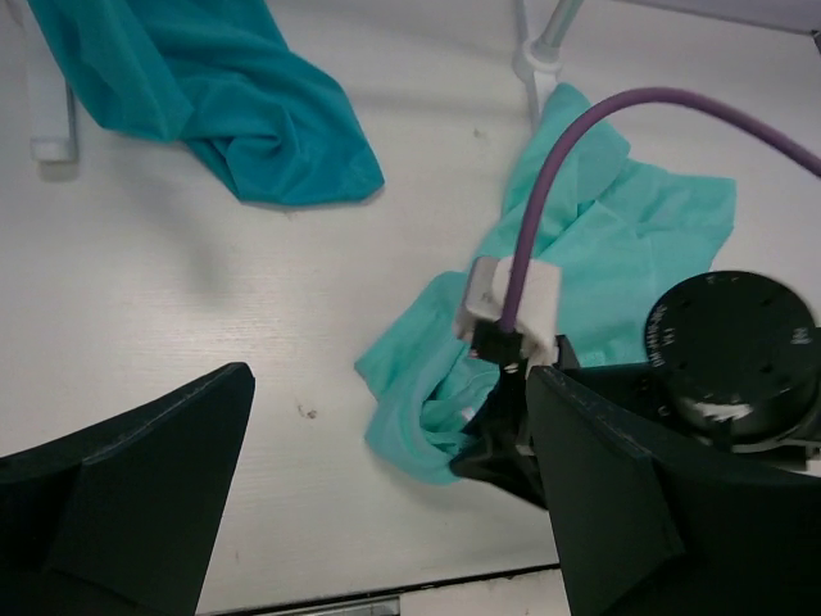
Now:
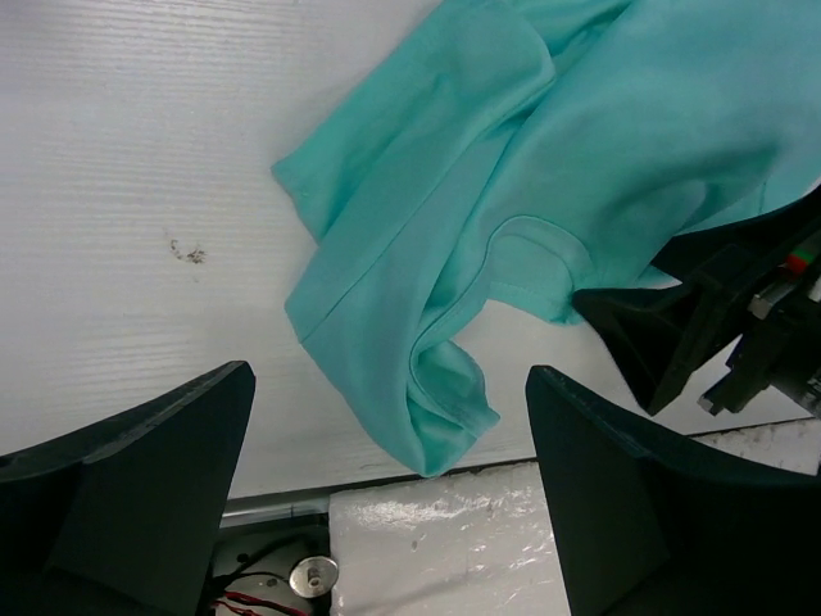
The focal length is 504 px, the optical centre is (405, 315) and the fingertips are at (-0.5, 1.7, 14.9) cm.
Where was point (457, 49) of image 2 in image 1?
[444, 298]
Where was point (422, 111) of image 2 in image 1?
[431, 329]
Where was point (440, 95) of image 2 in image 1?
[440, 321]
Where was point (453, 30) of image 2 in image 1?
[441, 290]
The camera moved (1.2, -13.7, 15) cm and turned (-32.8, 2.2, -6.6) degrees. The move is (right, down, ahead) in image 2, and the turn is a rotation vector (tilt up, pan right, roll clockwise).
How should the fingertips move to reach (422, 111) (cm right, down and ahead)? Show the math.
Same point in image 1: (431, 329)
Lens distortion: small
Corrected for the turn = (431, 329) rotated by (32.8, -2.2, 6.6) degrees = (431, 13)
Shift in y = 13 - 111 = -98 px
Pixels from centre = 13 - 315 = -302 px
Depth = (focal length * move down - pixels from centre * move ahead) / shift = (504 * (-13.7) - (-302) * 15) / (-98) = (-6904.8 - (-4530)) / (-98) = -2374.8 / (-98) = 24.2 cm
Right of the camera = (x - centre x) * depth / focal length = (422 - 405) * 24.2 / 504 = 0.8 cm
Down from the camera = (y - centre y) * depth / focal length = (111 - 315) * 24.2 / 504 = -9.8 cm
From the fingertips = (right, down, depth) - fingertips = (0.8, -9.8, 24.2) - (-0.5, 1.7, 14.9) = (1.3, -11.5, 9.3) cm
Would the fingertips close on that exact spot? no
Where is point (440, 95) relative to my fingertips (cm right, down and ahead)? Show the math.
Same point in image 1: (440, 321)
Lens distortion: small
Corrected for the turn = (440, 321) rotated by (32.8, -2.2, 6.6) degrees = (442, 4)
Shift in y = 4 - 95 = -91 px
Pixels from centre = 4 - 315 = -311 px
Depth = (focal length * move down - pixels from centre * move ahead) / shift = (504 * (-13.7) - (-311) * 15) / (-91) = (-6904.8 - (-4665)) / (-91) = -2239.8 / (-91) = 24.6 cm
Right of the camera = (x - centre x) * depth / focal length = (440 - 405) * 24.6 / 504 = 1.7 cm
Down from the camera = (y - centre y) * depth / focal length = (95 - 315) * 24.6 / 504 = -10.7 cm
From the fingertips = (right, down, depth) - fingertips = (1.7, -10.7, 24.6) - (-0.5, 1.7, 14.9) = (2.2, -12.4, 9.7) cm
Would the fingertips close on that exact spot? no
